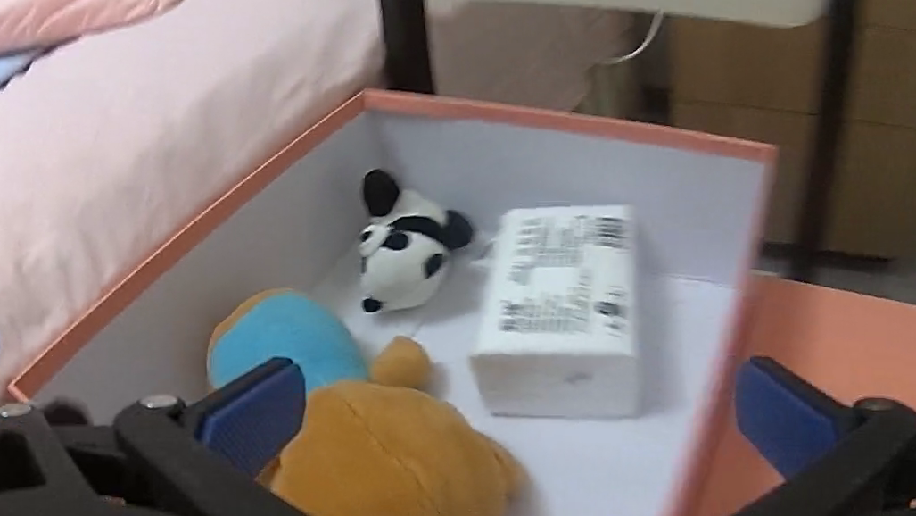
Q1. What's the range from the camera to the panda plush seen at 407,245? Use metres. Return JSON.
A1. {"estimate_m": 0.415}

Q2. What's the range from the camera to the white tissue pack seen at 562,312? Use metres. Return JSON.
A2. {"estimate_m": 0.349}

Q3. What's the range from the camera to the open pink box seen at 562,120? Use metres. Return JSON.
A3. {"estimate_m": 0.421}

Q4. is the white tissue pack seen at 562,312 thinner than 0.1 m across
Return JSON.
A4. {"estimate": true}

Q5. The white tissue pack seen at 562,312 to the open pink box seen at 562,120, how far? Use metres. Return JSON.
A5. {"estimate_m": 0.132}

